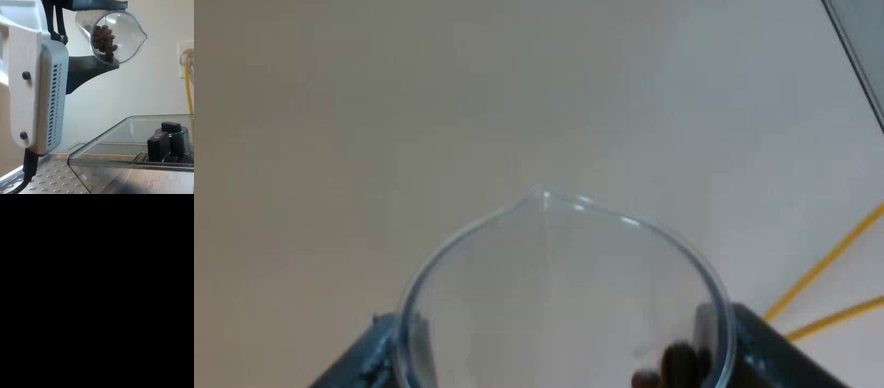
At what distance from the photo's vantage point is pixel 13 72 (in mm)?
234

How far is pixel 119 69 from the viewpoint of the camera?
121.8 centimetres

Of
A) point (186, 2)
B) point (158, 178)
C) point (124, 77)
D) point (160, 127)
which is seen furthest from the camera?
point (124, 77)

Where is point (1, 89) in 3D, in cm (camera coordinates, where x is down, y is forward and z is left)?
(-3.3, 148.5, 42.9)

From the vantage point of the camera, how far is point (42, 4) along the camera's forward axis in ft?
0.913

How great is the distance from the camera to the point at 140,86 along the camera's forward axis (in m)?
1.192

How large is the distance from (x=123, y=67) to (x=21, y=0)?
953 mm

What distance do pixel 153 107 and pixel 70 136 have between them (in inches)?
15.02

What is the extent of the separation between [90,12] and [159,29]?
0.865 m

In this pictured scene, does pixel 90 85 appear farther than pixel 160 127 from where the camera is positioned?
Yes

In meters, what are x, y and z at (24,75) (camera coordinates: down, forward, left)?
(-0.015, 0.223, 0.049)

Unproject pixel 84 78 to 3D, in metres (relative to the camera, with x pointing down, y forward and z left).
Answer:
(-0.018, 0.320, 0.012)

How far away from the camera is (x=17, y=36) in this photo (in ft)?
0.738

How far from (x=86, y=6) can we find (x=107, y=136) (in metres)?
0.144

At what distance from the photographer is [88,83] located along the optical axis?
50.63 inches

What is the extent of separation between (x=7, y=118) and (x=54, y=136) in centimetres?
130.6

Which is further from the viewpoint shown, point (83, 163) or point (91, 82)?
point (91, 82)

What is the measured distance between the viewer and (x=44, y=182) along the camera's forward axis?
1.423 ft

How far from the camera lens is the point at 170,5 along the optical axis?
1.102 meters

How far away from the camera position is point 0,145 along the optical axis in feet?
5.068

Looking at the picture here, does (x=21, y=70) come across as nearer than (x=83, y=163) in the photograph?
Yes

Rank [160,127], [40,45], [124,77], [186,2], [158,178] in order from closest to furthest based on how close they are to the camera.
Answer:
[40,45]
[158,178]
[160,127]
[186,2]
[124,77]

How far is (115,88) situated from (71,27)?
294mm
